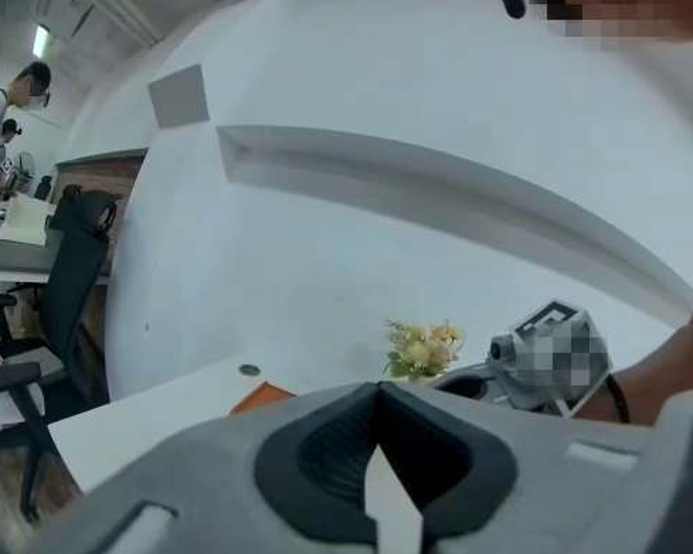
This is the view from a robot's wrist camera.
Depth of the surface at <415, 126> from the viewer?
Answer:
0.469 meters
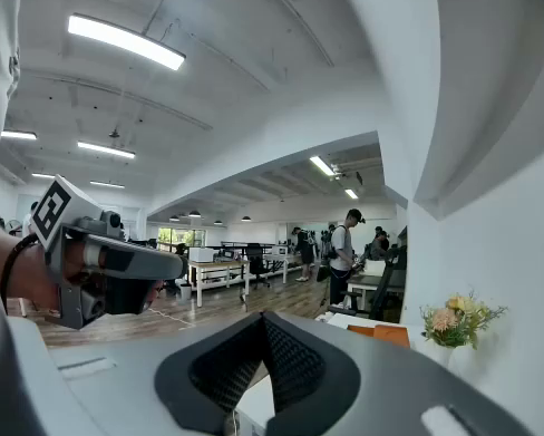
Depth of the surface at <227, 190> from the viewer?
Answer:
4.987 meters
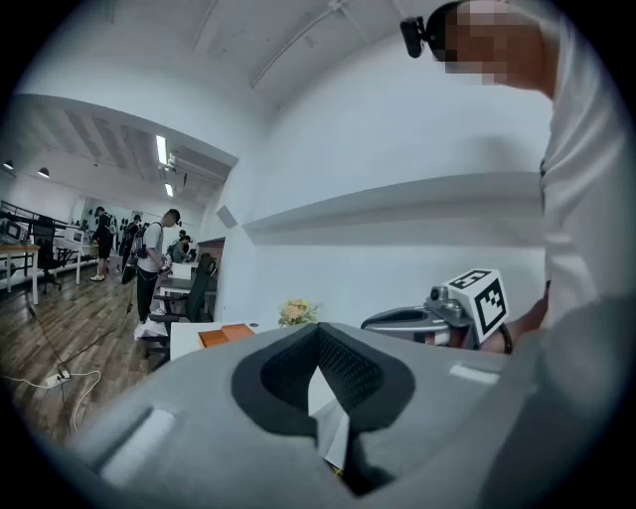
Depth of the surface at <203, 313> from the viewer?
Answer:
2.224 meters
